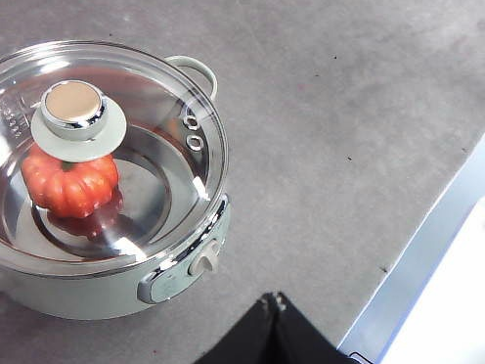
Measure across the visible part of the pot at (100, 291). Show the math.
Physical size ≈ 26.5 cm
Edge pixels: (92, 41), (92, 319)
Apparent size = 319 - 41 = 278 px
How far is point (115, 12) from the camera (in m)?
0.642
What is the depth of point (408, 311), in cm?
63.3
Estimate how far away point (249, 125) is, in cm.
59.7
